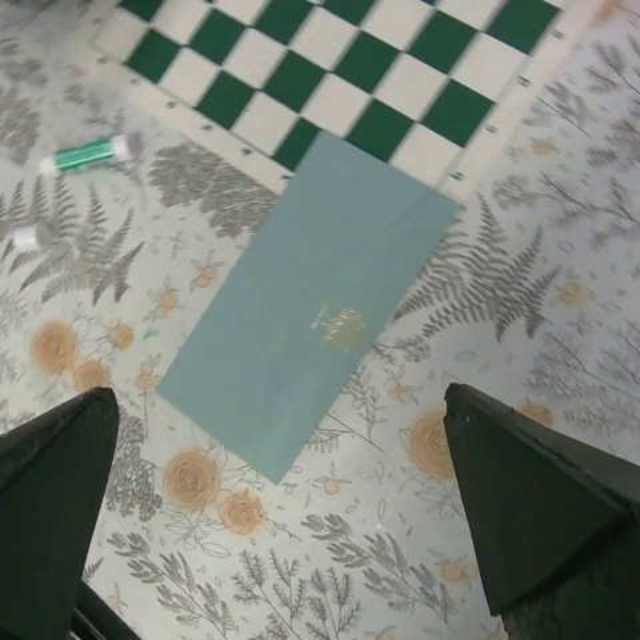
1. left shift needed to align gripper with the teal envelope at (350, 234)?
Nope.
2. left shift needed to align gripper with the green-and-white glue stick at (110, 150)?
Yep.
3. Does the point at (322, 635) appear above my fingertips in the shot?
Nope.
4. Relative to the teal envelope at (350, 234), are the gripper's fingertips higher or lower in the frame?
In the frame, the gripper's fingertips appear lower than the teal envelope at (350, 234).
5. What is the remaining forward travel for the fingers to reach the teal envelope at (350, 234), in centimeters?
Roughly 21.6 centimeters ahead of the tips.
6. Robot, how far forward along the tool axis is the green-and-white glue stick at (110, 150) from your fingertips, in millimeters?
About 292 millimeters along the axis.
